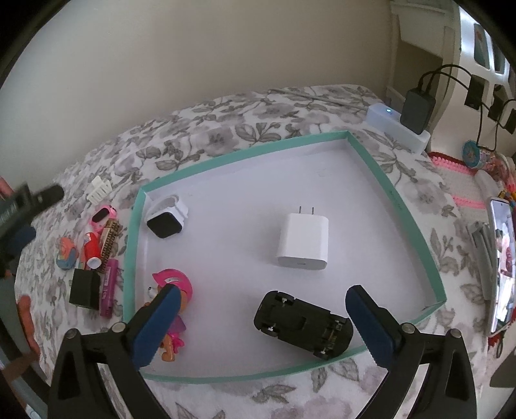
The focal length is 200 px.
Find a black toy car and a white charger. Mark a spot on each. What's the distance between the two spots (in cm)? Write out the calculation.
Black toy car: pixel (303, 326), depth: about 12.7 cm
White charger: pixel (303, 241), depth: about 15.9 cm
Gap across the image: about 5.9 cm
Depth gap = 15.9 - 12.7 = 3.2 cm
Distance = sqrt(gap across the image^2 + depth gap^2) = sqrt(5.9^2 + 3.2^2) = 6.7 cm
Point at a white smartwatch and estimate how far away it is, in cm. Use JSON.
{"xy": [166, 215], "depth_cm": 19.4}
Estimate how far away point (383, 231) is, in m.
0.18
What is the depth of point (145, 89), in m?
0.37
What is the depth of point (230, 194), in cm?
23.1
